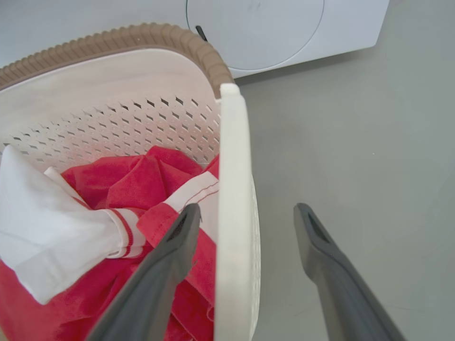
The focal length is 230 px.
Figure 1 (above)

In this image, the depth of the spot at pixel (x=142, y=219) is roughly 15.8 centimetres.
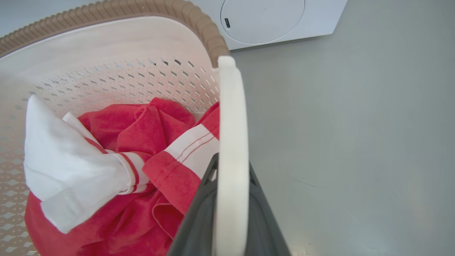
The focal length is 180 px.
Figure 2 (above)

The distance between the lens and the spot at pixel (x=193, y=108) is 21.0 centimetres.
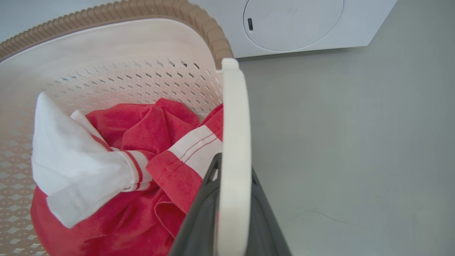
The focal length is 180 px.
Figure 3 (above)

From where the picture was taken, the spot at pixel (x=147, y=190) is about 16.0 centimetres away.
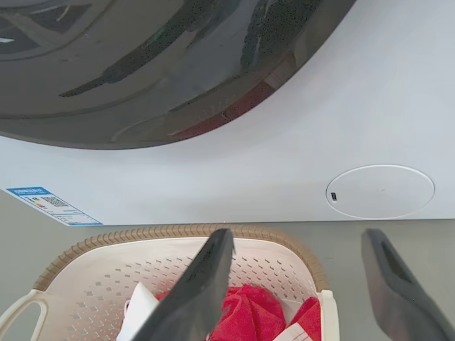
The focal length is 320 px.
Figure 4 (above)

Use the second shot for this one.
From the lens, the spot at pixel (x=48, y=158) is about 14.0 centimetres away.
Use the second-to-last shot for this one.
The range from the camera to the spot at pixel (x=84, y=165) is 14.4 centimetres.
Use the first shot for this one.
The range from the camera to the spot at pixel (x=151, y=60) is 16.3 centimetres.
